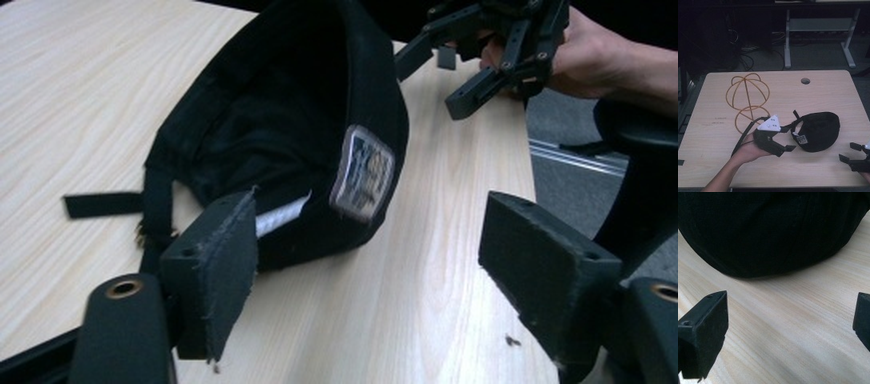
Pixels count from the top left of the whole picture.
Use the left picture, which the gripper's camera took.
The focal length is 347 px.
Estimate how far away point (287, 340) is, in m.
0.190
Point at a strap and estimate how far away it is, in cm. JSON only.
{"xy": [104, 205], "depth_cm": 23.6}
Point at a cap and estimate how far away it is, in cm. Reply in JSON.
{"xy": [304, 121], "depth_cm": 25.5}
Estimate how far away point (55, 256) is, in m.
0.209
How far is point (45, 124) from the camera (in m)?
0.281
